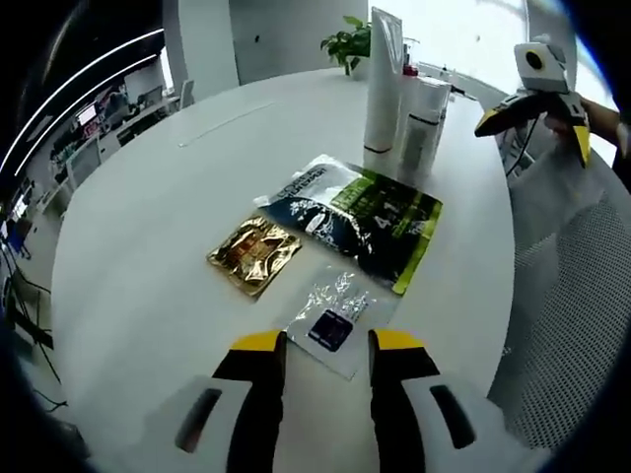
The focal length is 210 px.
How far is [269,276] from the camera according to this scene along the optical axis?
0.508 ft

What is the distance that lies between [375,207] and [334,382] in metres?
0.15

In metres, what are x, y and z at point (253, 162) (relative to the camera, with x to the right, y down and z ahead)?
(-0.090, -0.103, 0.265)

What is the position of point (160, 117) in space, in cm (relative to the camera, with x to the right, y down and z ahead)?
(-225.8, -168.9, 193.9)

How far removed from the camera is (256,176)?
0.787 ft

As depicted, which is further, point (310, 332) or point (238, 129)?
point (238, 129)

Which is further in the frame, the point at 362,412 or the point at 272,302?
the point at 272,302

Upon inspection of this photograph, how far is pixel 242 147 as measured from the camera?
0.986ft

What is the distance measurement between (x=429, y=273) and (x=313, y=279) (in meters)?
0.09

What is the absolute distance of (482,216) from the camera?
0.19m

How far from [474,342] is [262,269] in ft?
0.58

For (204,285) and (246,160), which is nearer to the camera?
(204,285)

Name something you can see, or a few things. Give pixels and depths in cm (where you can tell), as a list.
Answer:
- potted plant (349, 44)
- tall white tube (382, 79): 14.4 cm
- round white table (148, 197): 23.8 cm
- blue square (334, 319): 13.2 cm
- gold sachet (255, 255): 16.7 cm
- mesh chair (572, 296)

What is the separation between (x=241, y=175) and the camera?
0.24 m

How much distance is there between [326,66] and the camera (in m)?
2.01

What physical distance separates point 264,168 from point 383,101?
164 mm

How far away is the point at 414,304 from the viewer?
0.446 ft

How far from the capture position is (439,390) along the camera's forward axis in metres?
0.05
